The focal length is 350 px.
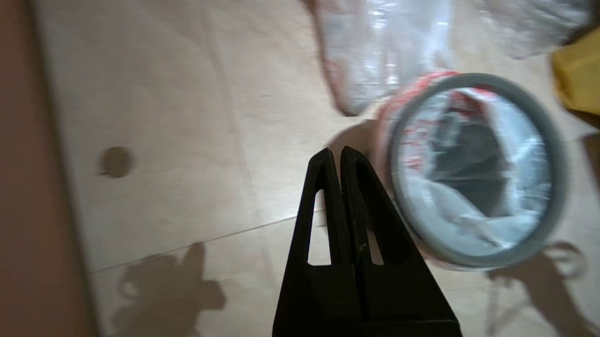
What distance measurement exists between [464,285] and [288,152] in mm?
458

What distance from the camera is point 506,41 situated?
0.789m

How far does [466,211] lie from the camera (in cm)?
47.2

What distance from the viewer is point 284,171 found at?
0.704m

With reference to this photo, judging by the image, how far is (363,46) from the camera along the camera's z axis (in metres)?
0.682

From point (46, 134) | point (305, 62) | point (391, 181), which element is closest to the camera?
point (391, 181)

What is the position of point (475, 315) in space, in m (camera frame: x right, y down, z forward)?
(0.362, 0.305, 0.711)

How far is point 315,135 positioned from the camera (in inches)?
28.47

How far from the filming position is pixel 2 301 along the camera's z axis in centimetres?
42.2

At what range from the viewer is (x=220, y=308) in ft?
2.125

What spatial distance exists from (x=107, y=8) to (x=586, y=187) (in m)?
1.128

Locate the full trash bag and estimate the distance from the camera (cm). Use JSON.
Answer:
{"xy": [381, 42], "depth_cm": 68.4}

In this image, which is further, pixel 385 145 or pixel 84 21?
pixel 84 21

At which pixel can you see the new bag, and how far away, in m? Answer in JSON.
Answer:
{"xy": [419, 155], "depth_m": 0.494}

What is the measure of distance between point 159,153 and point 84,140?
0.140 metres

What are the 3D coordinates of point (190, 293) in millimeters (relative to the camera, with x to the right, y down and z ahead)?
(-205, 233, 647)

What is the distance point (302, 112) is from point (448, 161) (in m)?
0.310

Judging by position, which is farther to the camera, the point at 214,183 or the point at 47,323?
the point at 214,183

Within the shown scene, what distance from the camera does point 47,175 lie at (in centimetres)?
58.8
